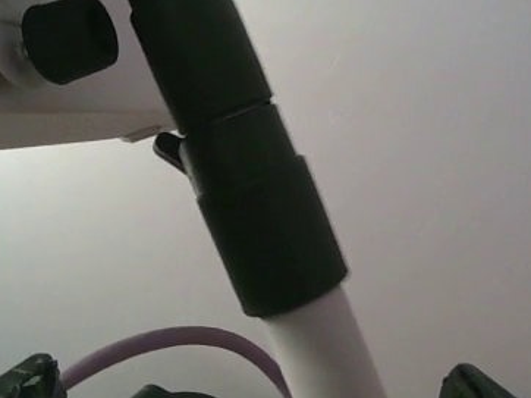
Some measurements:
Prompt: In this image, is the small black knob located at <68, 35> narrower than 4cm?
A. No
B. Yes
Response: B

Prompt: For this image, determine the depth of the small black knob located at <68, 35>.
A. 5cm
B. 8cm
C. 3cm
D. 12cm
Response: D

